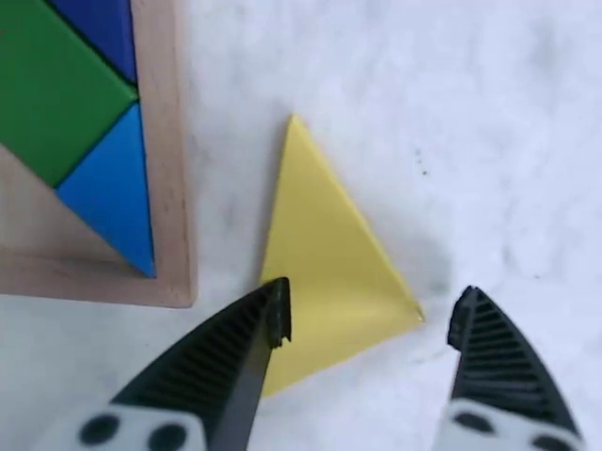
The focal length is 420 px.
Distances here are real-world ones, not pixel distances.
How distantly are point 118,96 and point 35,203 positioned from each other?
1.82 inches

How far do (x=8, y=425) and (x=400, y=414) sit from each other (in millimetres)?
148

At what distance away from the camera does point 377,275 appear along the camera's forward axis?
0.119 meters

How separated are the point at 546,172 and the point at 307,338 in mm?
80

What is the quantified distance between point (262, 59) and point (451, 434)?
0.292 feet

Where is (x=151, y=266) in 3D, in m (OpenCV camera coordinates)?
(-0.044, 0.011, 0.117)

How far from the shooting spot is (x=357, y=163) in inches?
4.41

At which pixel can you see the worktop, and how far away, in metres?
(470, 141), 0.108 metres

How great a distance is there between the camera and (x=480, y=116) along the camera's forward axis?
0.347ft

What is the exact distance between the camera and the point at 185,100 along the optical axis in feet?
0.347

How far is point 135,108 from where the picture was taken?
0.101m

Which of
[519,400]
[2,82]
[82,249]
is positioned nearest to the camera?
[519,400]

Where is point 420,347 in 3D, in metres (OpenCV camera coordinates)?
(0.035, 0.038, 0.134)

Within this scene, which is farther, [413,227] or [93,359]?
[93,359]

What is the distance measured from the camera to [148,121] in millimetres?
103

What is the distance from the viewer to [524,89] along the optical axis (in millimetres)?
103

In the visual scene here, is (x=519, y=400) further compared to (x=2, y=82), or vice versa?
(x=2, y=82)

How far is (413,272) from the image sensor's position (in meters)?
0.123

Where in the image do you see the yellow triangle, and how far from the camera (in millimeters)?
(324, 264), 119 millimeters

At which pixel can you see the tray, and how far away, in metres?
(174, 188), 0.109 metres
